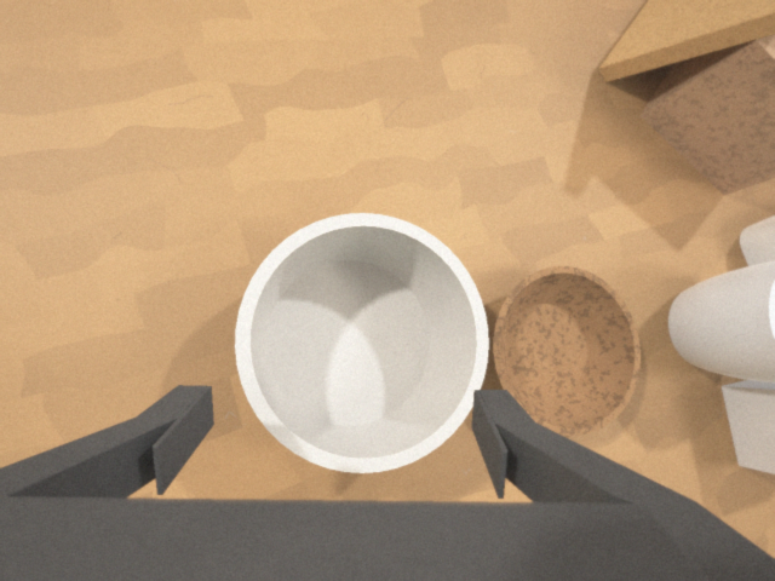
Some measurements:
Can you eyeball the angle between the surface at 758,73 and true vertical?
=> 0 deg
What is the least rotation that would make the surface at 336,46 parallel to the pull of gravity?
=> 90 deg
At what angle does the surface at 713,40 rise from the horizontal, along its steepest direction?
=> 90 deg
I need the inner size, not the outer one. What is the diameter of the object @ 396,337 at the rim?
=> 8 centimetres
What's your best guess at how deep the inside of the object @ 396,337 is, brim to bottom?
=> 4 centimetres
